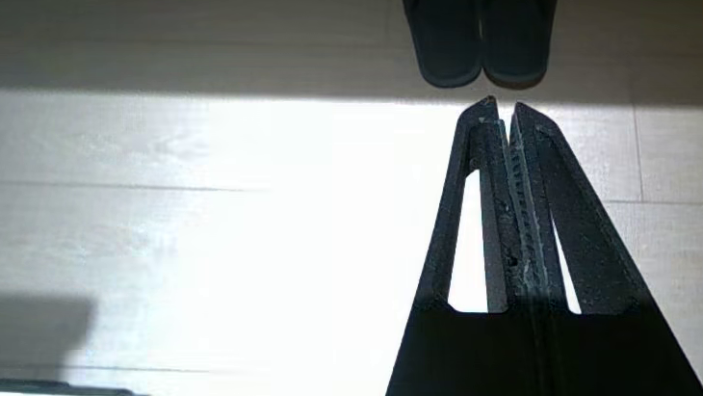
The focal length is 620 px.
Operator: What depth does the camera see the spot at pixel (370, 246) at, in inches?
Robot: 27.7 inches.
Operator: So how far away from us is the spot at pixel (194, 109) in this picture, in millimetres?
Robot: 785 millimetres.
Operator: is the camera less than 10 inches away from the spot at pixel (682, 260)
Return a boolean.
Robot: False
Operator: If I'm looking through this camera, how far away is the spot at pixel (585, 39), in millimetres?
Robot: 745 millimetres.
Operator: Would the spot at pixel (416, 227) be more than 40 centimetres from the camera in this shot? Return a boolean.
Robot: True
